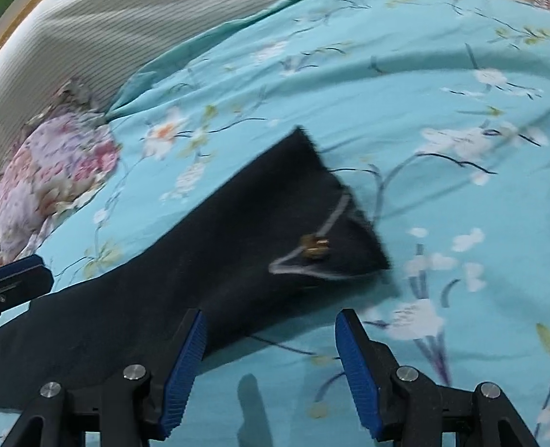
I want the depth gap: how far behind the spot at pixel (269, 440) is the spot at pixel (508, 116)? Reply in plain English.
With the spot at pixel (269, 440) set to zero depth, the spot at pixel (508, 116) sits at 3.6 cm.
Okay, the spot at pixel (264, 70) versus the brass button at (314, 252): which one's closer to the camera? Reply in plain English.
Depth-wise, of the spot at pixel (264, 70) and the brass button at (314, 252), the nearer is the brass button at (314, 252).
Depth of the spot at pixel (194, 290) from the viewer? Reply in plain English.
The camera is separated from the spot at pixel (194, 290) by 17.4 cm.
What's the depth to the spot at pixel (48, 84)? Reply in plain English.
The range from the camera to the spot at pixel (48, 84) is 45.6 cm.
How far away from the viewer does the spot at pixel (205, 442) sit? Reply in plain English.
The distance from the camera to the spot at pixel (205, 442) is 12.4 cm.
What's the depth of the spot at pixel (290, 210) in this frame? Reply in plain English.
In this image, the depth of the spot at pixel (290, 210) is roughly 16.5 cm.
Estimate the distance that separates the brass button at (314, 252) and the spot at pixel (194, 290). Reply in plain English.
Measured point to point, the brass button at (314, 252) and the spot at pixel (194, 290) are 8.1 cm apart.
How far is the spot at pixel (508, 116) located from the spot at pixel (290, 210)? Reply in plain English.
The vector from the spot at pixel (508, 116) to the spot at pixel (290, 210) has a length of 16.5 cm.
